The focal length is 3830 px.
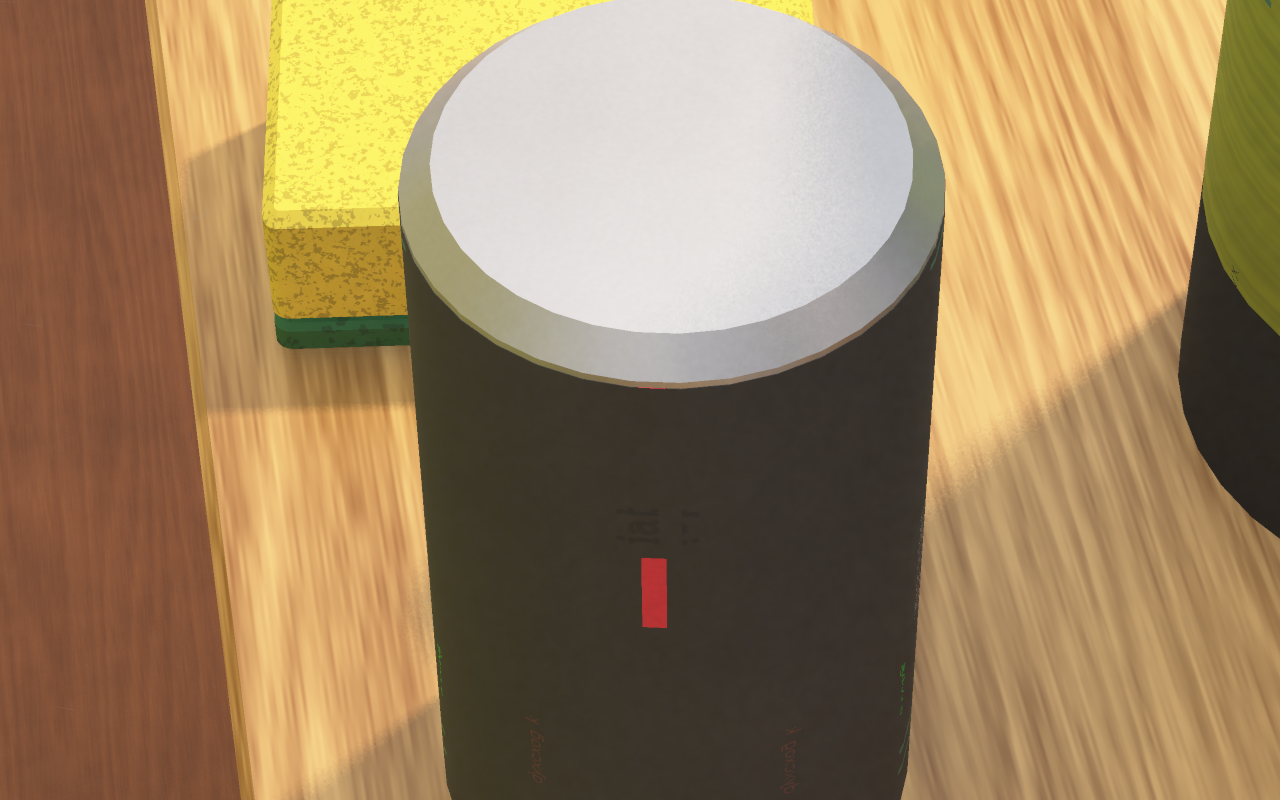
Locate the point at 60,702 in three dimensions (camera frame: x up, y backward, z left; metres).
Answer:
(-0.121, -1.531, 0.232)

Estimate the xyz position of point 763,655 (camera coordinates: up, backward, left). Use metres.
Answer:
(-0.032, -0.480, -0.015)

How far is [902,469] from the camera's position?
475 millimetres

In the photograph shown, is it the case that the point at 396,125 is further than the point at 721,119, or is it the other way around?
the point at 396,125

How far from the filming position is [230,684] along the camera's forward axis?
56.2cm

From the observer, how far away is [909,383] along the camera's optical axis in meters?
0.464

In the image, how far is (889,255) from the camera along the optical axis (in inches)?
17.67

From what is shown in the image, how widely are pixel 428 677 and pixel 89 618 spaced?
101.9cm

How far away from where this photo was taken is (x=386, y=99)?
0.600 metres

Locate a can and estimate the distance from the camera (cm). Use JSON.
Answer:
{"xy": [673, 405], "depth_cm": 44.2}

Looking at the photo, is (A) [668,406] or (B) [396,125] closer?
(A) [668,406]

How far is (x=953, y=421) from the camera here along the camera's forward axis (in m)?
0.593

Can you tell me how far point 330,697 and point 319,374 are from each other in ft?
0.210

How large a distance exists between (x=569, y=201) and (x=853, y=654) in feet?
0.251

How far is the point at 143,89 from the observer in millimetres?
1770

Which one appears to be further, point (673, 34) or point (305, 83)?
point (305, 83)

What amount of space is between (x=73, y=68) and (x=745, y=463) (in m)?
1.367

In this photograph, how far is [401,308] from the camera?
598 millimetres
